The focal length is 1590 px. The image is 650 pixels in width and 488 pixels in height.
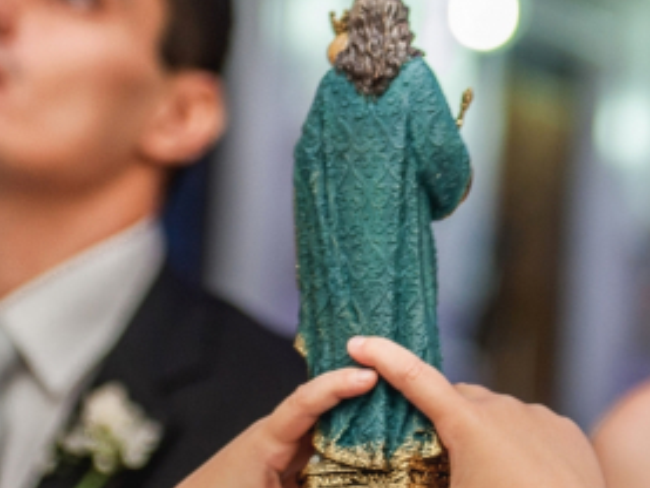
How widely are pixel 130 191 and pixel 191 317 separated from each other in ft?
0.93

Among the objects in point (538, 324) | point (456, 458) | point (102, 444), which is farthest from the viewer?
point (538, 324)

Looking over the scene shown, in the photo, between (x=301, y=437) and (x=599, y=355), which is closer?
(x=301, y=437)

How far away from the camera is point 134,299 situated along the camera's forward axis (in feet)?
9.61

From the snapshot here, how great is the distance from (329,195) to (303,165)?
55 mm

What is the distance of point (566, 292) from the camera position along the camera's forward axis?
42.8 ft

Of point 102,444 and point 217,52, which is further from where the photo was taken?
point 217,52

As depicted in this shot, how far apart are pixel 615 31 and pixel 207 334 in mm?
11377

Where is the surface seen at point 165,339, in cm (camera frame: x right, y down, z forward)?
(-28, 17, 282)

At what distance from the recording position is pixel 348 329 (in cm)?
187

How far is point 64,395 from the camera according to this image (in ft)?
9.24

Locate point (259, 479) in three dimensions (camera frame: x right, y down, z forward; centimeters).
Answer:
(-8, 27, 186)

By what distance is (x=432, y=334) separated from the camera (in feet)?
6.31

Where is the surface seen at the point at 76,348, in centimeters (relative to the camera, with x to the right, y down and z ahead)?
(-43, 18, 286)

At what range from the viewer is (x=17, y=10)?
2.91m

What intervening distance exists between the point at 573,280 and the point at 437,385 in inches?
452

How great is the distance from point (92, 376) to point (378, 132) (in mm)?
1078

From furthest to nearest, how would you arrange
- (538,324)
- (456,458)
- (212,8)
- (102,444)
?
(538,324), (212,8), (102,444), (456,458)

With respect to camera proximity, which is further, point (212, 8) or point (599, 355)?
point (599, 355)

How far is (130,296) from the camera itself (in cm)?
293

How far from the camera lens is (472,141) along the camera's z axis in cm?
1139

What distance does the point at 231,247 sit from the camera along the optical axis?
9.58 meters

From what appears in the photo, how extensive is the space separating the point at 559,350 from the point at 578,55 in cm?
250
